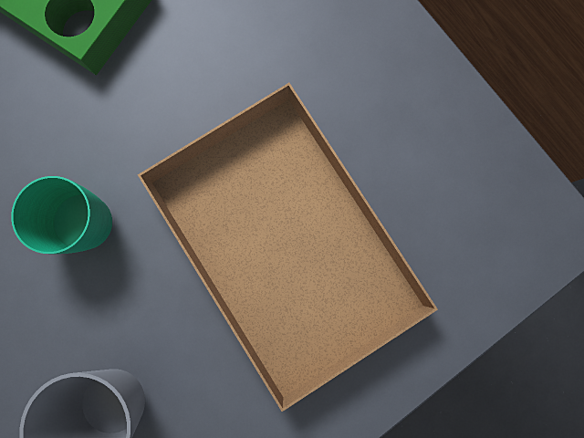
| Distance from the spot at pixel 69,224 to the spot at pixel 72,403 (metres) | 0.171 |
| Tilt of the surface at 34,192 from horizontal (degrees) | 88 |
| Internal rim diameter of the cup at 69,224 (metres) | 0.065 |
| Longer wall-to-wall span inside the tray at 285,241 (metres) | 0.251 |
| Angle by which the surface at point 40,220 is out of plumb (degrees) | 6 |
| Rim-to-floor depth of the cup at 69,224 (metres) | 0.064 |
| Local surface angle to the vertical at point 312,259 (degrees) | 90 |
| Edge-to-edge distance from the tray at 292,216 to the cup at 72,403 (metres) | 0.102 |
